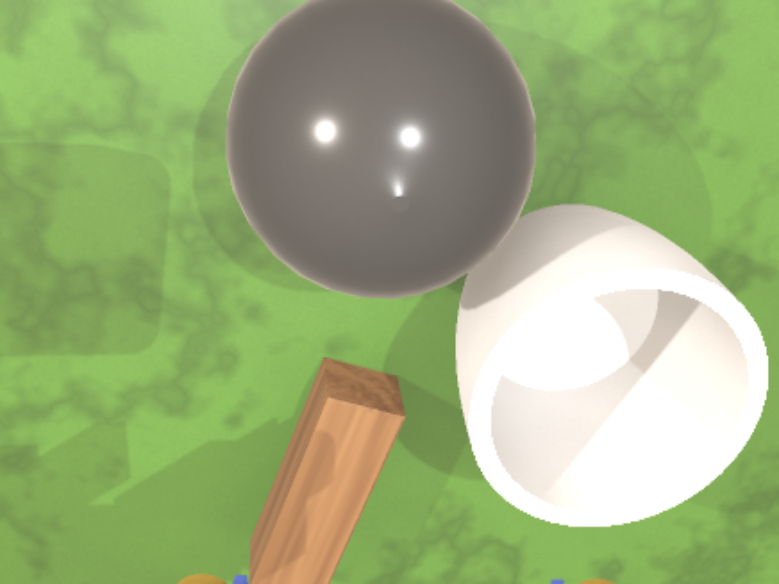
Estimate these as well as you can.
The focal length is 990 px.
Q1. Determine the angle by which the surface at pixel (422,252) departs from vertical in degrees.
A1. 67 degrees

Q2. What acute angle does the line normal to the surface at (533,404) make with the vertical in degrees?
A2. 78 degrees

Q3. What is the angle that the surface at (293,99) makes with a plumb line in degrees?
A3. 40 degrees

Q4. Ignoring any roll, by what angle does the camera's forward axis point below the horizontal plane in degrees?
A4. 62 degrees

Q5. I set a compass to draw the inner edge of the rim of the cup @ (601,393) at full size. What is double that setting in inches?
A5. 2.1 in

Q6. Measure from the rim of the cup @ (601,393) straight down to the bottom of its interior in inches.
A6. 1.6 in

